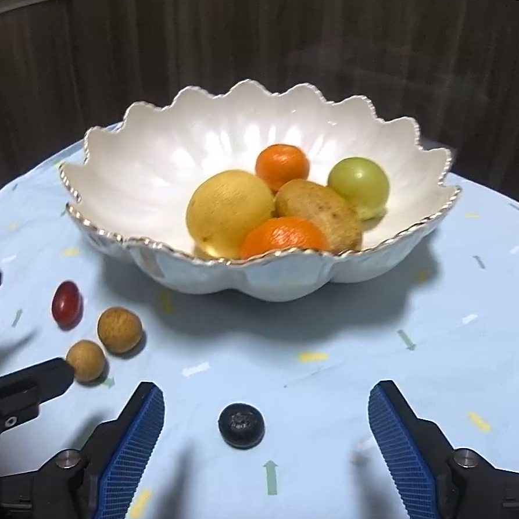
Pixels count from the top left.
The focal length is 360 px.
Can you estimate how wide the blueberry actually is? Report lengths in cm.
2.1 centimetres
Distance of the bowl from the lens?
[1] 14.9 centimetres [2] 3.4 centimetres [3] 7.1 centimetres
[1]
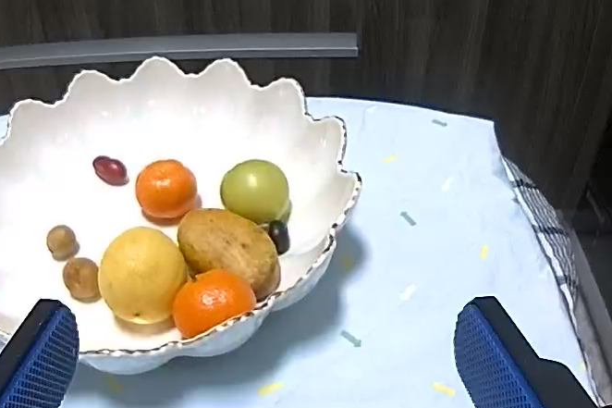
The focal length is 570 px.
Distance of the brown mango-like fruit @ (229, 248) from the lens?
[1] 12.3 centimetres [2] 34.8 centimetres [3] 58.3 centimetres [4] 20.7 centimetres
[2]
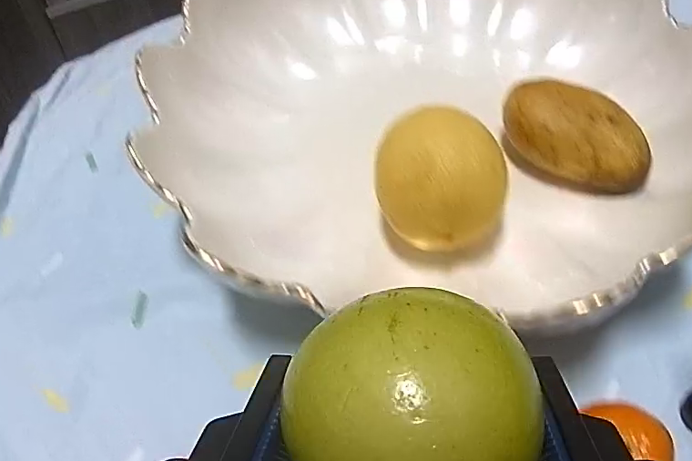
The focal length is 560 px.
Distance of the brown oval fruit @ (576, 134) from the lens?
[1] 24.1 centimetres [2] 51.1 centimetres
[1]
